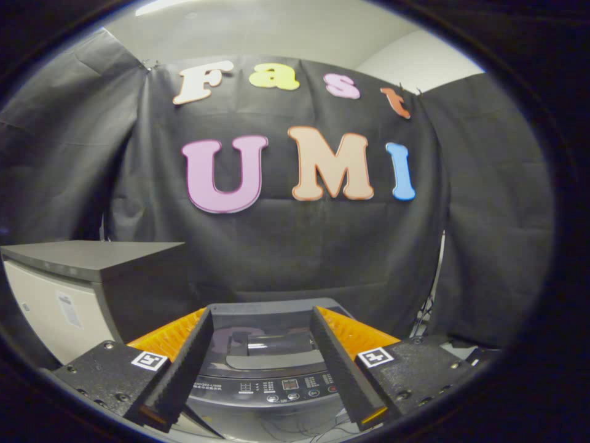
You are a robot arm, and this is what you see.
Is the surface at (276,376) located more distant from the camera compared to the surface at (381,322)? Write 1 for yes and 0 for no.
0
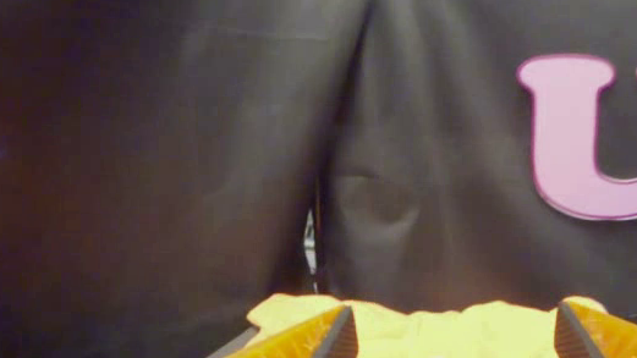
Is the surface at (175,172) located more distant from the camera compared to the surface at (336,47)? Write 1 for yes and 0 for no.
0
